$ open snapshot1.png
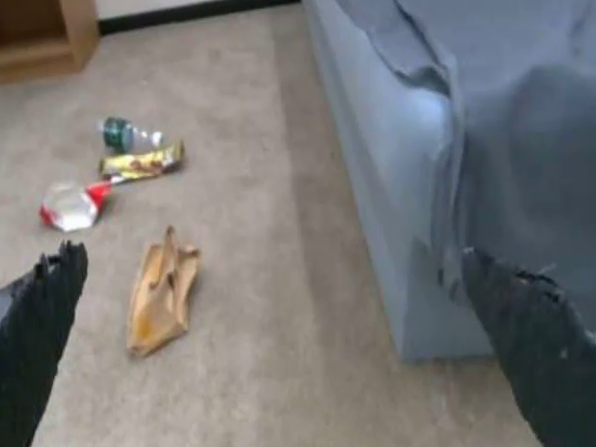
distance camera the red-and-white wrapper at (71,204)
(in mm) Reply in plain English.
About 929 millimeters from the camera.
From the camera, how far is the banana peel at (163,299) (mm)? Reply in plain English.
The camera is 716 millimeters from the banana peel at (163,299).
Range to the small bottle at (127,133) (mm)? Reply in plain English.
Looks like 1127 millimeters.
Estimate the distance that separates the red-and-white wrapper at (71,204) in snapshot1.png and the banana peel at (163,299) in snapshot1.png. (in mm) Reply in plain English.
Estimated: 361 millimeters.
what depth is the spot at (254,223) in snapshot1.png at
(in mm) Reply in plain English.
926 millimeters or so.
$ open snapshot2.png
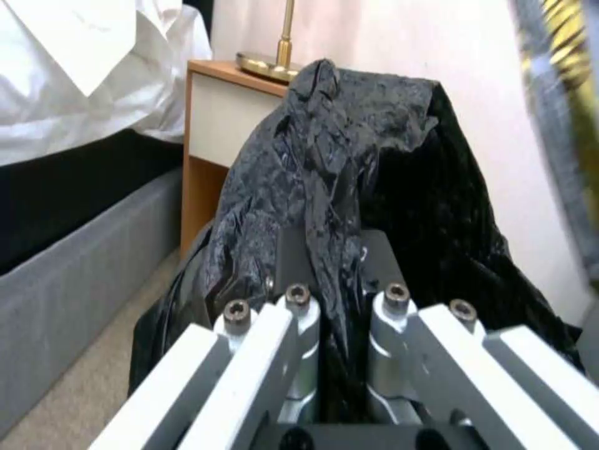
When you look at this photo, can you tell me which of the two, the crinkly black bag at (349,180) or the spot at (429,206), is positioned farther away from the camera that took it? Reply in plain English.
The spot at (429,206) is the farther one.
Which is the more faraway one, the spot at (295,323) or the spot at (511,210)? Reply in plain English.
The spot at (511,210) is more distant.
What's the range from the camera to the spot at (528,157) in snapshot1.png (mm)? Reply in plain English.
Estimated at 473 millimeters.
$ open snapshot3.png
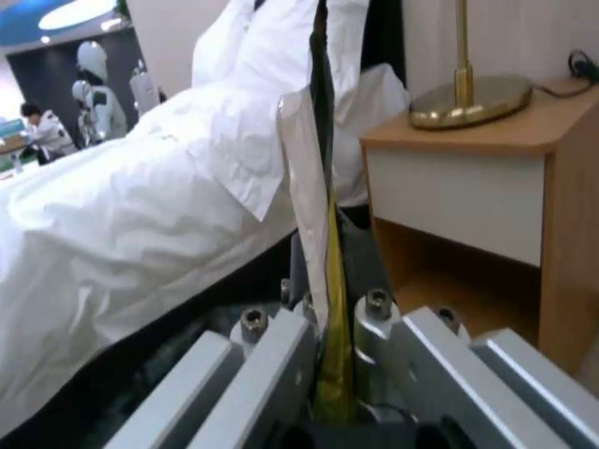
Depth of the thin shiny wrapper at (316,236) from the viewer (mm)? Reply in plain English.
Approximately 107 millimeters.
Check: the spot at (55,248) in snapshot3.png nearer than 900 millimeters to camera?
Yes
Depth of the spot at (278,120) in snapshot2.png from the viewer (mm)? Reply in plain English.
142 millimeters or so.
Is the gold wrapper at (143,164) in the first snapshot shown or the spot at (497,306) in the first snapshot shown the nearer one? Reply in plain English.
The spot at (497,306) in the first snapshot shown is closer.
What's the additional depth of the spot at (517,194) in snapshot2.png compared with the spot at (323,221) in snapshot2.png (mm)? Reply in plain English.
Roughly 810 millimeters.
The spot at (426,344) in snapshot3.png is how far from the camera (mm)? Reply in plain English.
Roughly 74 millimeters.
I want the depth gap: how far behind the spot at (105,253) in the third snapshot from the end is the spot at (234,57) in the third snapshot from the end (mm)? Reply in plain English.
Depth difference is 670 millimeters.
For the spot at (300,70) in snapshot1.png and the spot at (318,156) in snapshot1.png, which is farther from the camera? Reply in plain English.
The spot at (300,70) in snapshot1.png, it's more distant.
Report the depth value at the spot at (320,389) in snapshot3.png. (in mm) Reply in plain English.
I'd estimate 98 millimeters.
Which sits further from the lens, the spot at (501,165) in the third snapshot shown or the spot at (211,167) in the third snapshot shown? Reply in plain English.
The spot at (211,167) in the third snapshot shown is further away.
